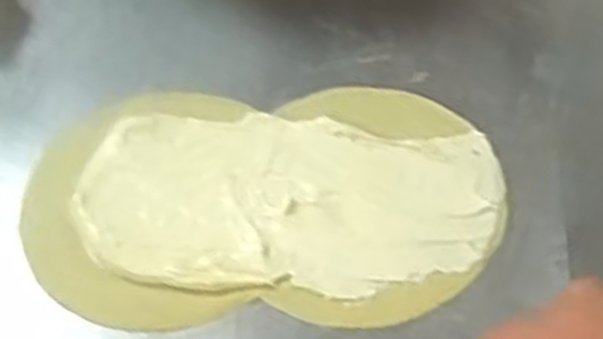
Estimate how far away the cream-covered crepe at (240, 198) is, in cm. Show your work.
Edge pixels: (20, 214), (509, 204)
Real size: about 30.8 cm
Apparent size = sqrt((509 - 20)^2 + (214 - 204)^2) = 489 px
Focal length: about 990 px
Distance from the camera = focal length * real size / apparent size = 990 * 30.8 / 489 = 62.4 cm
